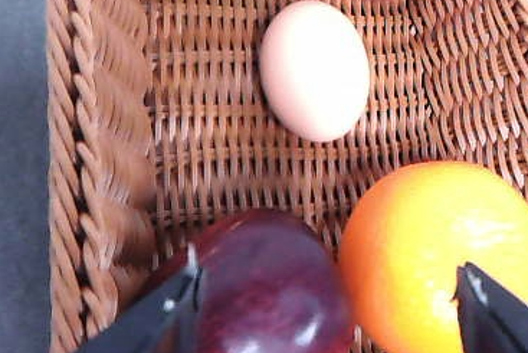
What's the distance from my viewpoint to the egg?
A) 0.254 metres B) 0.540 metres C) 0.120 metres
A)
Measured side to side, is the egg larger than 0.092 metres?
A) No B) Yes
A)
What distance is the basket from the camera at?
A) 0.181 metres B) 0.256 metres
B)
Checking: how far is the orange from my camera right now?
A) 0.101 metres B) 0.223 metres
B)
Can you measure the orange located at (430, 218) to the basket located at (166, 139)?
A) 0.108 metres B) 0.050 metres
A)
